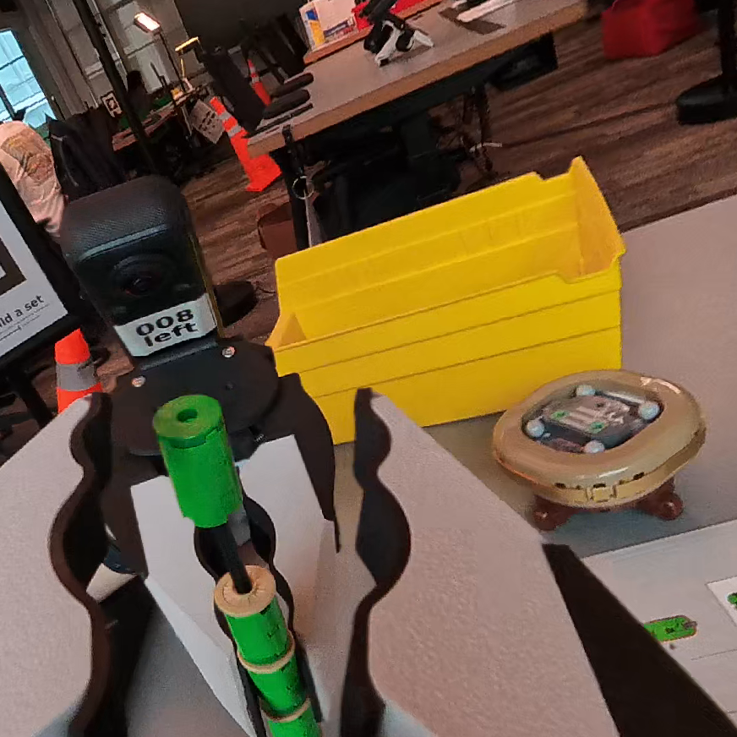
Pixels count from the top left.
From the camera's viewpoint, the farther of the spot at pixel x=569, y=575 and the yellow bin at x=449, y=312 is the yellow bin at x=449, y=312.
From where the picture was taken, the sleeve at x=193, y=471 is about 14.6 centimetres away.
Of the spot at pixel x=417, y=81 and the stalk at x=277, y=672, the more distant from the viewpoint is the spot at pixel x=417, y=81.
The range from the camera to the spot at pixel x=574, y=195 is 63.8 centimetres.
